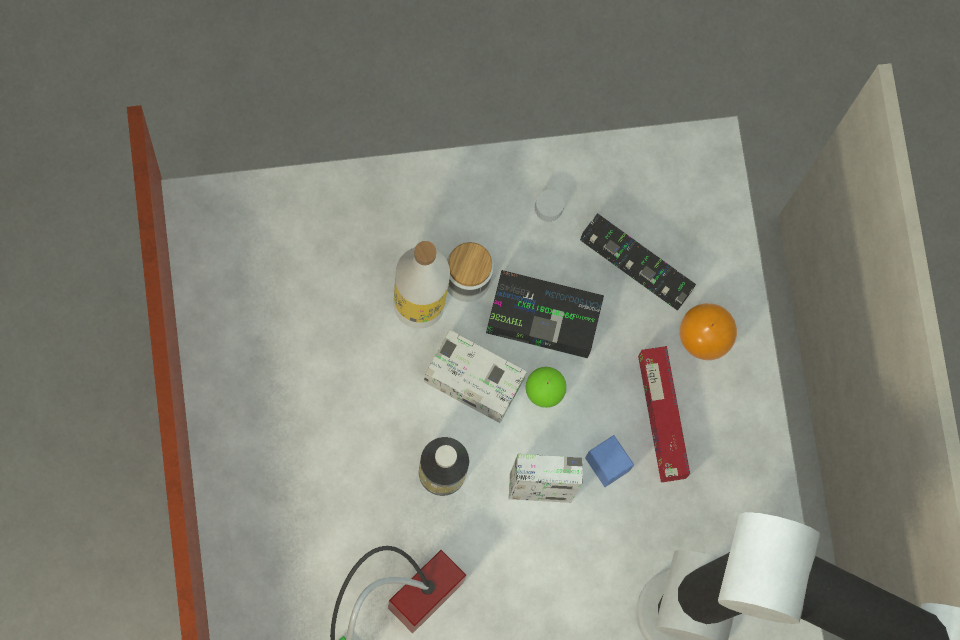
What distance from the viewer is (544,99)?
4.23 metres

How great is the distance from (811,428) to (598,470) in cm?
87.7

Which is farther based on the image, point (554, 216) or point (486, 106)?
point (486, 106)

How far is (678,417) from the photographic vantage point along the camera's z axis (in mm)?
3364

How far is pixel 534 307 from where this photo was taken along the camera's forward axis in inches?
133.27

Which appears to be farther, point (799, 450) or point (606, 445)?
point (799, 450)

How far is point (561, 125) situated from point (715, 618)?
141.5 cm

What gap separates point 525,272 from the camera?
11.317 ft

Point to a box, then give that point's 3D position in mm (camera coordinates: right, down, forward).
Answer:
(545,478), at (90, 218, 3205)

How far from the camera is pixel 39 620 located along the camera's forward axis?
13.034ft

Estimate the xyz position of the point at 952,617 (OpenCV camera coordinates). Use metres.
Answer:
(0.575, 0.362, 2.831)

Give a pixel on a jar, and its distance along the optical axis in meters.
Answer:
(469, 271), 3.340 meters

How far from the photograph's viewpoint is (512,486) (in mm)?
3291

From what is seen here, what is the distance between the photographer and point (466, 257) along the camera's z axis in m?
3.35

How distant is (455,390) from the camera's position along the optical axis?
10.968ft

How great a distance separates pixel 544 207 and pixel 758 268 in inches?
13.12

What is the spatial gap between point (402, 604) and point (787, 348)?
3.901 ft

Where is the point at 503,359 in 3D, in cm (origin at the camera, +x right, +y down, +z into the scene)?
(3.4, 5.7, 335.4)
